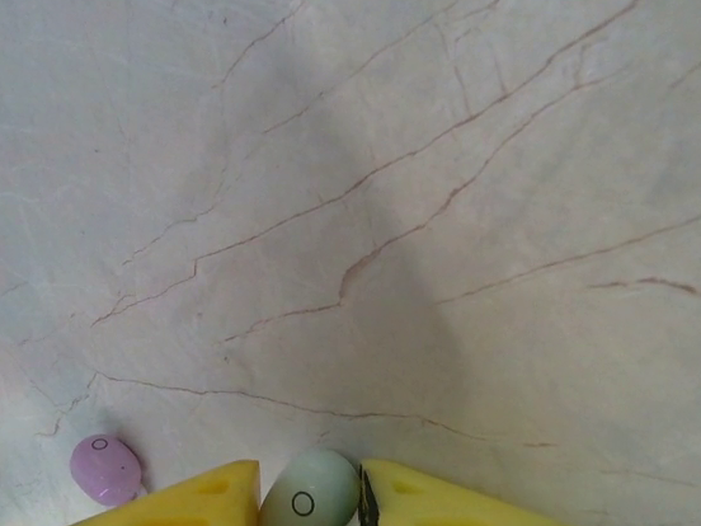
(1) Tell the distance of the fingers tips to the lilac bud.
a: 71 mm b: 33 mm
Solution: a
